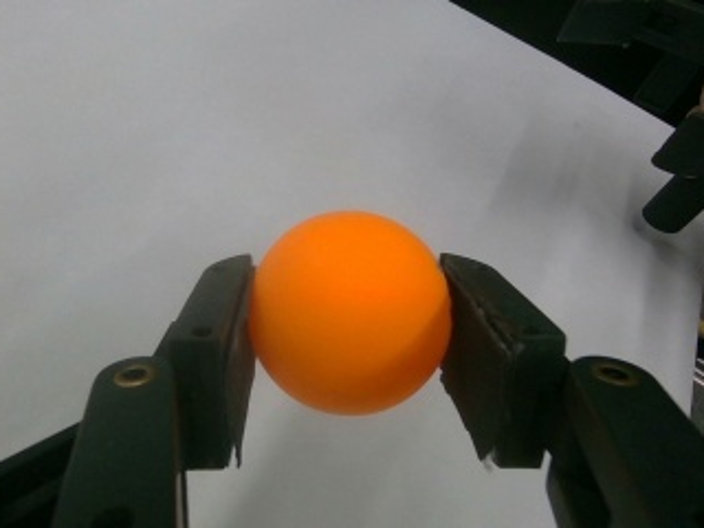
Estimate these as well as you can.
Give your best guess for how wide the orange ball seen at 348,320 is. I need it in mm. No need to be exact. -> 32 mm.
